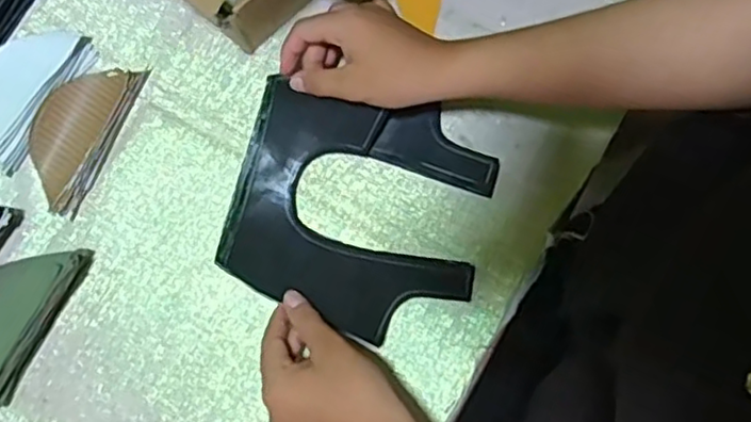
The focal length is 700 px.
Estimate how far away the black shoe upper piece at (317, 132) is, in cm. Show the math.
Edge pixels: (229, 205), (474, 274)
True size ≈ 18.9 cm
Size in pixels = √((474 − 229)² + (274 − 205)²) = 255 px
Depth = focal length × true size ÷ size in pixels = 700 × 18.9 ÷ 255 = 51.9 cm
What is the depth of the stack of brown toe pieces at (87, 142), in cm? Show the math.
Edge pixels: (127, 70), (54, 214)
True size ≈ 12.6 cm
Size in pixels = √((127 − 54)² + (214 − 70)²) = 161 px
Depth = focal length × true size ÷ size in pixels = 700 × 12.6 ÷ 161 = 54.8 cm
